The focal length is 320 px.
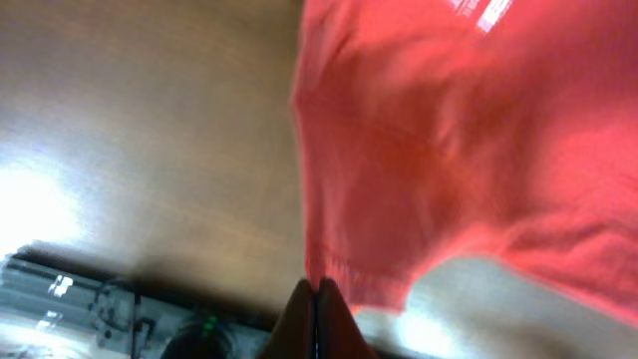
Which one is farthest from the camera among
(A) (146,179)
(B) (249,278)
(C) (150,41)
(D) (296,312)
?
(B) (249,278)

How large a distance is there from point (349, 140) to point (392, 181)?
0.059 metres

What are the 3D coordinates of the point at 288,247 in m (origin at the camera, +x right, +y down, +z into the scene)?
(-0.032, 0.070, 0.336)

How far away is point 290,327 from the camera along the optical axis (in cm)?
6.6

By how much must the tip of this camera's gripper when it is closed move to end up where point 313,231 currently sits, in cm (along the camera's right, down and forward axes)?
(-0.5, 1.8, 23.0)

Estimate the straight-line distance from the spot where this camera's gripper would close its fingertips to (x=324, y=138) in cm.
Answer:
22.8

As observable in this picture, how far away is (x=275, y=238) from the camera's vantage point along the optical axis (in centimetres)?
33.3

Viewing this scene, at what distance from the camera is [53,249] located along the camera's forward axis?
0.320 m

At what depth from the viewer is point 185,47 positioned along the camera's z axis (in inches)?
11.40

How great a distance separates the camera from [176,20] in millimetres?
284

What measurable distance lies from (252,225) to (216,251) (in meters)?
0.047

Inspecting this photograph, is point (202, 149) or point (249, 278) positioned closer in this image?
point (202, 149)

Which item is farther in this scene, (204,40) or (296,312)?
(204,40)

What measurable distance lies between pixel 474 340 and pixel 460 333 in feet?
0.070

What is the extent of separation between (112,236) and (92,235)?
19mm

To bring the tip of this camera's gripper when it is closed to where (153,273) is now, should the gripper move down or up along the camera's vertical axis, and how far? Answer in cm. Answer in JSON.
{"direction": "down", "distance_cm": 6.3}

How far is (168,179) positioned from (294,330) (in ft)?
0.944

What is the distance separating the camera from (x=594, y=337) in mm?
388

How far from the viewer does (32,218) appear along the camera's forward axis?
1.023 feet

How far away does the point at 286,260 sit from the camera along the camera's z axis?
1.113 ft

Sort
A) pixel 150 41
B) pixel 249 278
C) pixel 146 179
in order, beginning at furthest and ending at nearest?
pixel 249 278, pixel 146 179, pixel 150 41

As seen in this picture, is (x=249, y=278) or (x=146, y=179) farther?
(x=249, y=278)

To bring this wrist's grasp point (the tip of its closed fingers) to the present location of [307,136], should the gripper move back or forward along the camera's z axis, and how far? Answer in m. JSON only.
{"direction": "forward", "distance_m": 0.216}

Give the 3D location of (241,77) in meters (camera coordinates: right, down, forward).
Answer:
(-0.072, -0.095, 0.298)

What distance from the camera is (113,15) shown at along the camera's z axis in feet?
0.919

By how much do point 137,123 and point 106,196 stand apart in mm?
80

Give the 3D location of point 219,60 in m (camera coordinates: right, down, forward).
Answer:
(-0.091, -0.109, 0.294)
